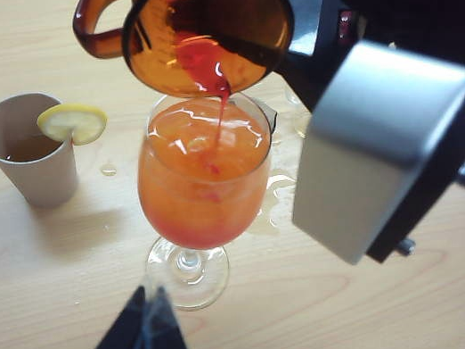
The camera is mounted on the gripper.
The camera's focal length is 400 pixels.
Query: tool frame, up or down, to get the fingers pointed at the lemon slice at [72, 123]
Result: Down.
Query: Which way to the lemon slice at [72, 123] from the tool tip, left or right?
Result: Left.
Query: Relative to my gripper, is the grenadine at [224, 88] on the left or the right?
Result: Right.
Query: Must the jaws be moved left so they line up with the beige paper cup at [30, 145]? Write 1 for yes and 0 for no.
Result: 1
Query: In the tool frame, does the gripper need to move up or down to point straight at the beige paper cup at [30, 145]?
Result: Down.
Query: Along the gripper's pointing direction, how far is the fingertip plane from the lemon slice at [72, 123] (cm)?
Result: Approximately 22.7 cm.
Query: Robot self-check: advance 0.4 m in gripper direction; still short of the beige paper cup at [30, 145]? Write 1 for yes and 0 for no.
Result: 0
